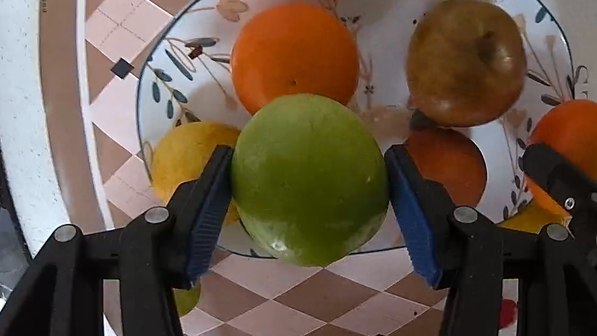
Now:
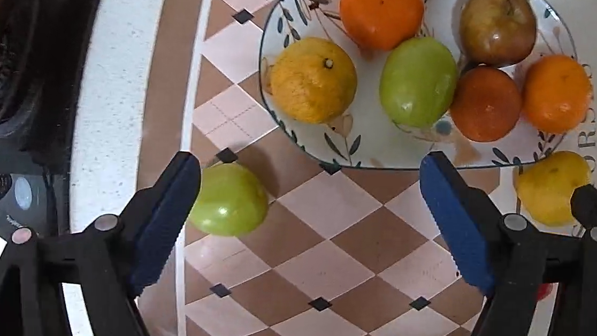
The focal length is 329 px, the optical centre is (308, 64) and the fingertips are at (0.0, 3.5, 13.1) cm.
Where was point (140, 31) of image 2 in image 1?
[31, 97]
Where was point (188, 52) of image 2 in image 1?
[78, 120]
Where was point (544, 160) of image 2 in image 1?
[518, 216]
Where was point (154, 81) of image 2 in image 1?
[59, 154]
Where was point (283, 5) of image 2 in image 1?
[153, 65]
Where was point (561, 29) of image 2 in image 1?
[556, 38]
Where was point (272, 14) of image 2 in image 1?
[142, 80]
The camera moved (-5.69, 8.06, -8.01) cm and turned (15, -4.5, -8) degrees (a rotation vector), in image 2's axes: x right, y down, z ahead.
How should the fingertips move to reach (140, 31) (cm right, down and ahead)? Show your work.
In image 1: (31, 97)
Lens distortion: significant, but it mostly cancels in the depth
With the camera's turn undone = (31, 97) rotated by (-15, 4.5, 8) degrees = (54, 145)
Shift in y = 145 − 31 = 114 px
Pixels from centre = 145 − 64 = 81 px
Depth = (focal length × move down − pixels from centre × move ahead) ÷ shift = (329 × 8.06 − 81 × (-8.01)) ÷ 114 = (2651.74 − (-648.81)) ÷ 114 = 3300.55 ÷ 114 = 29.0 cm
Right of the camera ≈ -16.4 cm
Down from the camera ≈ -3.2 cm
From the fingertips = (right, down, depth) − fingertips = (-16.4, -3.2, 29.0) − (0.0, 3.5, 13.1) = (-16.4, -6.7, 15.9) cm
Between the fingers? no
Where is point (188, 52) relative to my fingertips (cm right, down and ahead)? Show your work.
In image 1: (78, 120)
Lens distortion: significant, but it mostly cancels in the depth
With the camera's turn undone = (78, 120) rotated by (-15, 4.5, 8) degrees = (89, 176)
Shift in y = 176 − 52 = 124 px
Pixels from centre = 176 − 64 = 112 px
Depth = (focal length × move down − pixels from centre × move ahead) ÷ shift = (329 × 8.06 − 112 × (-8.01)) ÷ 124 = (2651.74 − (-897.12)) ÷ 124 = 3548.86 ÷ 124 = 28.6 cm
Right of the camera ≈ -11.0 cm
Down from the camera ≈ -1.1 cm
From the fingertips = (right, down, depth) − fingertips = (-11.0, -1.1, 28.6) − (0.0, 3.5, 13.1) = (-11.0, -4.6, 15.5) cm
Between the fingers? no
